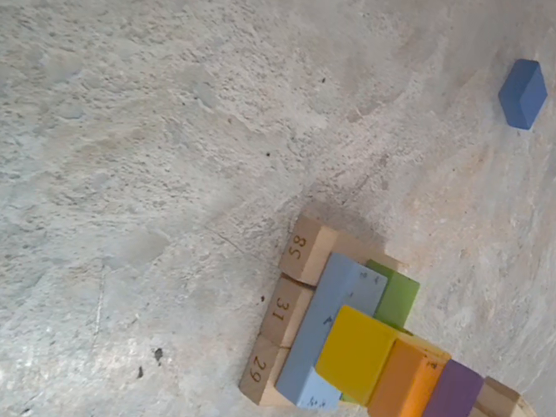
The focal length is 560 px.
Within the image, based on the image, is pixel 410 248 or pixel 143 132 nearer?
pixel 143 132

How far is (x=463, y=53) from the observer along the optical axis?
300 millimetres

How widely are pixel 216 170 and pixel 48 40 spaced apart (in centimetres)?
7.2

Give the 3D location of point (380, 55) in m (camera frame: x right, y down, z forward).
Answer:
(0.048, -0.067, 0.254)

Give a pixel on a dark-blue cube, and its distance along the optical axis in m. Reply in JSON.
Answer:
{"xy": [523, 95], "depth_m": 0.331}

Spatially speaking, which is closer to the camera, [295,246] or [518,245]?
[295,246]

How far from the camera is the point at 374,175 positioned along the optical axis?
275mm

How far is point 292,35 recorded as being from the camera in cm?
21.6

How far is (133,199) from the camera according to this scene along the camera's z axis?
192 mm

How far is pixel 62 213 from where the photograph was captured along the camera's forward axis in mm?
177

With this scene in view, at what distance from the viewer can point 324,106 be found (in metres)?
0.238

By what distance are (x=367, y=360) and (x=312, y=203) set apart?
0.224ft

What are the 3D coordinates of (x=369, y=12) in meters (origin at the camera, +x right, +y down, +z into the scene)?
(0.041, -0.081, 0.240)

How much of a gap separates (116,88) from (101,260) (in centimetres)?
5.3

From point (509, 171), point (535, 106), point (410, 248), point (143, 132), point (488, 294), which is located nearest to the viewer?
point (143, 132)

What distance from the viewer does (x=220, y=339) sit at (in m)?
0.236

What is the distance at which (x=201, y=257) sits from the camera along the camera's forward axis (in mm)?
218

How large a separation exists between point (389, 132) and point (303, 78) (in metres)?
0.067
